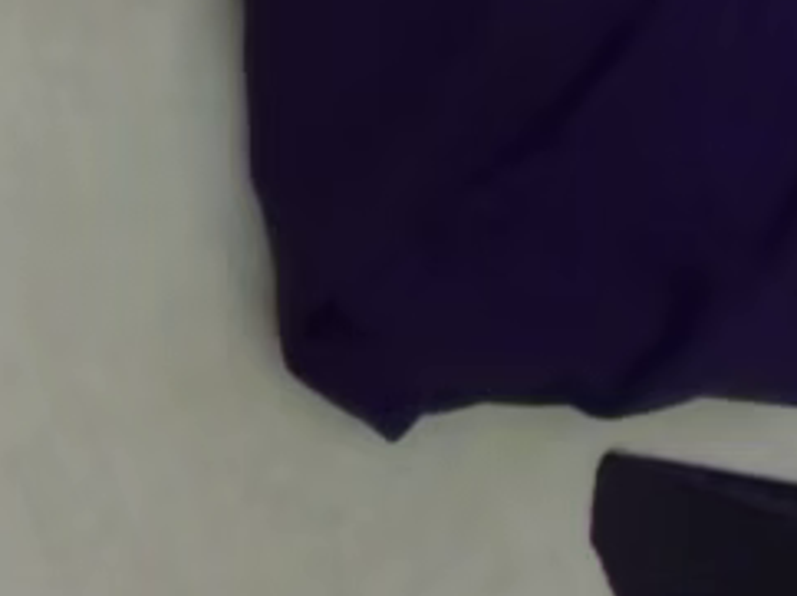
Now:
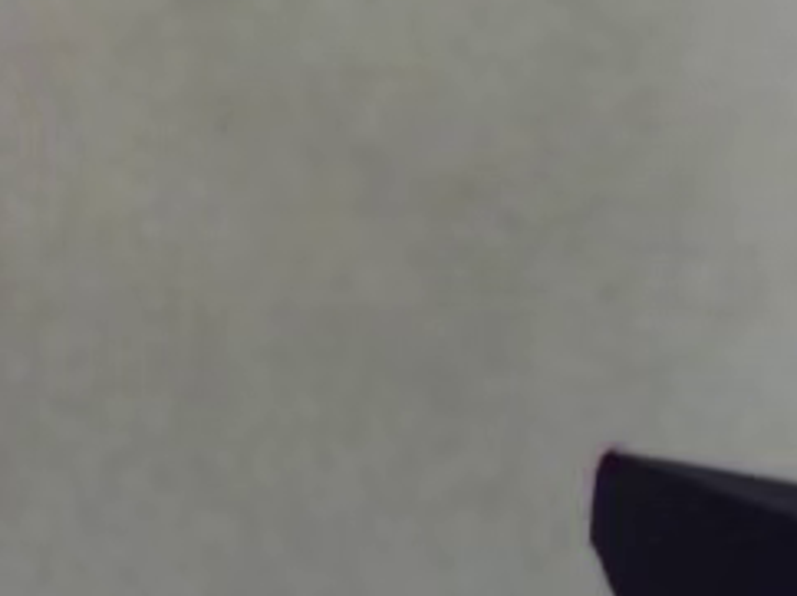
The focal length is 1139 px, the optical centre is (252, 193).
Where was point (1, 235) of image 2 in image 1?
[63, 524]
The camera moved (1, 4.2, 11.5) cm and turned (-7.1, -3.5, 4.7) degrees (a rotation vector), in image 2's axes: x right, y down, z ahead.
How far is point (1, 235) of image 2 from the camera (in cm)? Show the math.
Match in image 1: (63, 524)
Lens distortion: too large to triangulate
Depth ≈ 14.8 cm
